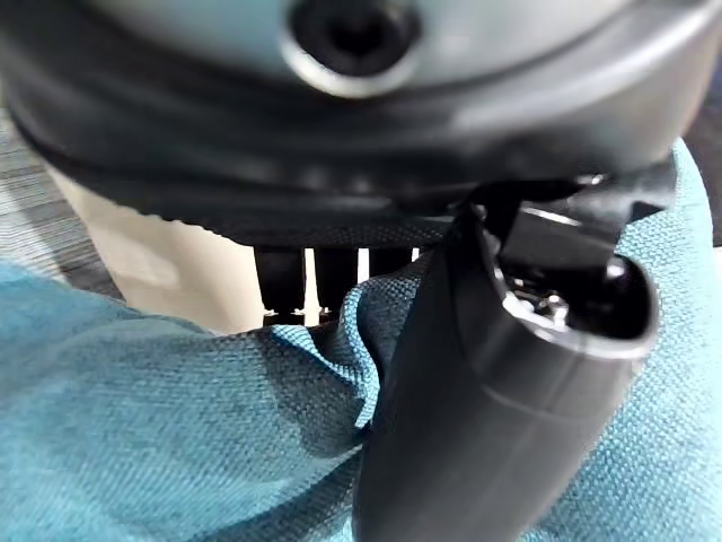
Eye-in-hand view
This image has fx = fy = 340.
Q1. Give me the range from the camera to the spot at pixel (459, 447).
A1. Approximately 2.5 inches.

Q2. Find the distance between the spot at pixel (434, 323) and the camera.
A2. Approximately 2.6 inches.

Q3. At what distance from the camera does the spot at pixel (588, 427) appear?
A3. Approximately 2.4 inches.

Q4. Camera-to-spot at pixel (439, 294) range?
A4. Approximately 2.5 inches.

Q5. At what distance from the camera does the spot at pixel (568, 182) appear?
A5. Approximately 2.4 inches.

Q6. From this vantage point, how far off is the spot at pixel (273, 378)?
A6. Approximately 3.0 inches.

